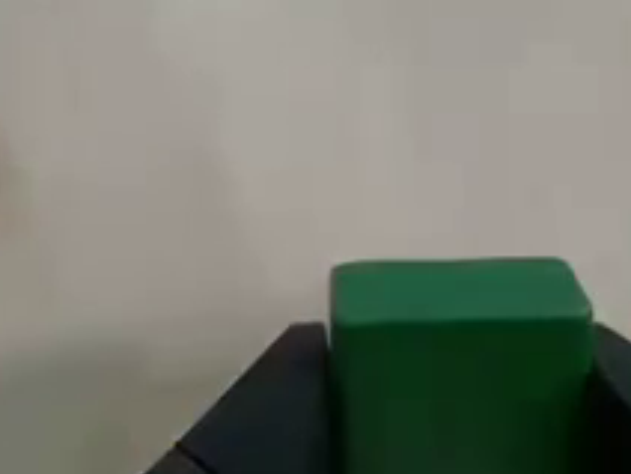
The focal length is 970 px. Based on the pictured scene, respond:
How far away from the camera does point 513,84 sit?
0.271 metres

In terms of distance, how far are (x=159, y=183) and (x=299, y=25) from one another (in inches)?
2.47

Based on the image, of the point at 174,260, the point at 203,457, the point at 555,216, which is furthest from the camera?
the point at 174,260

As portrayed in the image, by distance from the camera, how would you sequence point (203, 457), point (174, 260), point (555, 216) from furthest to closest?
point (174, 260) → point (555, 216) → point (203, 457)

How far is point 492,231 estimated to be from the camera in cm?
26.5

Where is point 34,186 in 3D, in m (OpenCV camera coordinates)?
(-0.085, -0.016, 0.299)

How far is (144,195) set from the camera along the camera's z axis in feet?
0.952

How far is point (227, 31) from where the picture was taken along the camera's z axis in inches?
11.60

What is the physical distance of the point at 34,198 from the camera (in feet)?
0.978

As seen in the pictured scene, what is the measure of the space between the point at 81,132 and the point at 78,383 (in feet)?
0.246

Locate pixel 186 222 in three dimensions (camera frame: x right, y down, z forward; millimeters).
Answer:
(-37, -5, 286)

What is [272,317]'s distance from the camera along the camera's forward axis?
10.80 inches

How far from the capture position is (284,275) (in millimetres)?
276

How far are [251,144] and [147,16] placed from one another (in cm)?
5.5

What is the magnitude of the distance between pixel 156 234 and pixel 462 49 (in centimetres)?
10.4

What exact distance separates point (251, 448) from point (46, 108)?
0.247 metres

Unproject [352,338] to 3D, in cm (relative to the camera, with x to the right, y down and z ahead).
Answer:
(0.3, 0.9, 8.5)

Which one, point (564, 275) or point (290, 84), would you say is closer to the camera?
point (564, 275)

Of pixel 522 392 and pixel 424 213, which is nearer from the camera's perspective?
pixel 522 392

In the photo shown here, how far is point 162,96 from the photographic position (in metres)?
0.295

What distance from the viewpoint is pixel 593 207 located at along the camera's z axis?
0.853ft

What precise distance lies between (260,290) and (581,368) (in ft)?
0.628
